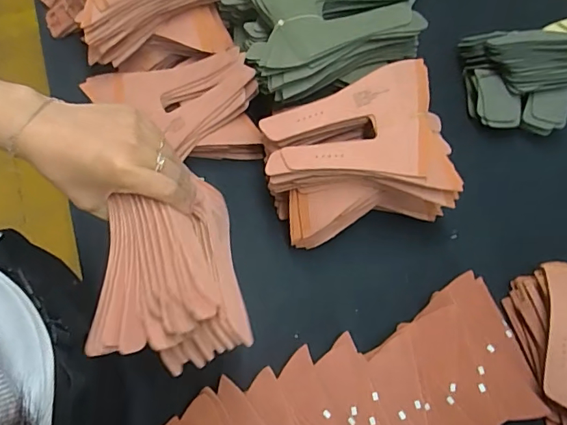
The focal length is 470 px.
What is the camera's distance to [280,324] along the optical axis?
579 millimetres

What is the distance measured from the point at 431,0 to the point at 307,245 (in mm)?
457

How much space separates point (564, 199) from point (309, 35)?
0.400 m

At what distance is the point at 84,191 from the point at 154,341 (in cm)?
13.1

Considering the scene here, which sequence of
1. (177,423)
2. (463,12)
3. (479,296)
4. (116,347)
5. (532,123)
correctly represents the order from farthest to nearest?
(463,12) → (532,123) → (479,296) → (177,423) → (116,347)

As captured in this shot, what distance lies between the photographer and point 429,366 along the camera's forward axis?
509 mm

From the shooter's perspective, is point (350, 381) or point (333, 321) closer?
point (350, 381)

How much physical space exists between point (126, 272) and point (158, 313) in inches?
1.61

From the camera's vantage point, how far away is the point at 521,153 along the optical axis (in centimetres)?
65.3

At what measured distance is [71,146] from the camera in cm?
35.1

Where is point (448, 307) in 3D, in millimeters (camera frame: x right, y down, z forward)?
(188, 108, 530)

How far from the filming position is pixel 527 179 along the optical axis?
633mm

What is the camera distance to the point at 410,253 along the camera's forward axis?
1.996 feet

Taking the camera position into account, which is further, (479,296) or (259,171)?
(259,171)

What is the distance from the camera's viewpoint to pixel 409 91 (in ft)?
1.743

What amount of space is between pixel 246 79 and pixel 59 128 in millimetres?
300

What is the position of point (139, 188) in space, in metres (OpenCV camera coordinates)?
(-0.110, -0.019, 0.360)

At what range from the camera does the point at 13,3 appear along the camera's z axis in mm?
1764

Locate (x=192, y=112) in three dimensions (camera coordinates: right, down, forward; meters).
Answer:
(-0.119, -0.131, 0.614)

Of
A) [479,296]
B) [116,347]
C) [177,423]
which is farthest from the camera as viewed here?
[479,296]

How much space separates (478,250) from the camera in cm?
60.6

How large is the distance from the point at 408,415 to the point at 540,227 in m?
0.305

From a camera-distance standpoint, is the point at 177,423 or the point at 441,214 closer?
the point at 177,423
